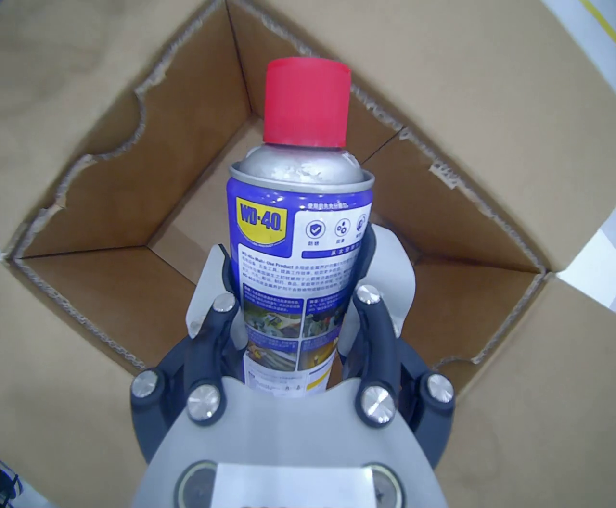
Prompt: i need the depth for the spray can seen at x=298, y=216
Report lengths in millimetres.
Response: I'd estimate 77 millimetres.

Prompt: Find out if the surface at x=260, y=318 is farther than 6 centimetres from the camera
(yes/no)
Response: Yes.

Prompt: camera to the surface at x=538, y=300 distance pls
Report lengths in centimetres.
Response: Roughly 15.4 centimetres from the viewpoint.

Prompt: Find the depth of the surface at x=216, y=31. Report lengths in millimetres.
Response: 154 millimetres from the camera.

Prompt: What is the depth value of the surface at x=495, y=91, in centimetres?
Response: Roughly 13.1 centimetres from the viewpoint.

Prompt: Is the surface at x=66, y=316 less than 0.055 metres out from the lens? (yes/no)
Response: No.

